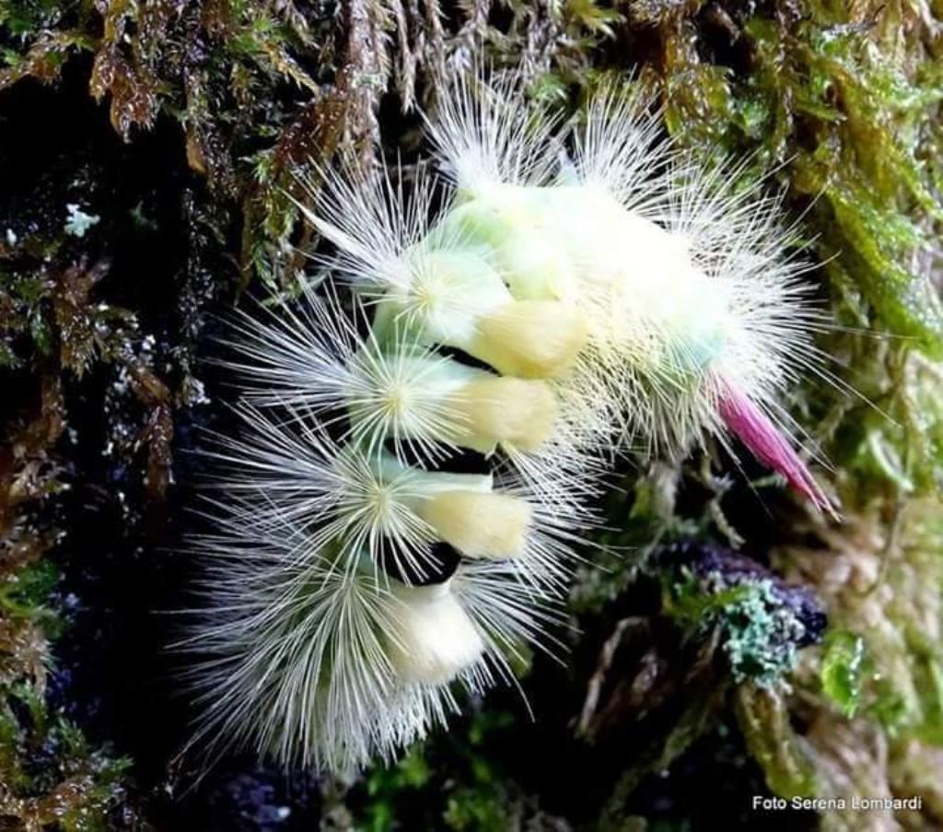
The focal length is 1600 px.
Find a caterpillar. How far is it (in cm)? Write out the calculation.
Location: (490, 374)
Opposite edges: (198, 743), (683, 158)
Size in the image = sqrt((683 - 198)^2 + (743 - 158)^2) = 760 px
Real size ≈ 3.6 cm
Distance from the camera = focal length * real size / size in the image = 1600 * 3.6 / 760 = 7.6 cm
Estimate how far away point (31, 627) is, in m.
0.073
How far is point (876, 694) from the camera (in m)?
0.089
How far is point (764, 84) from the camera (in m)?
0.080
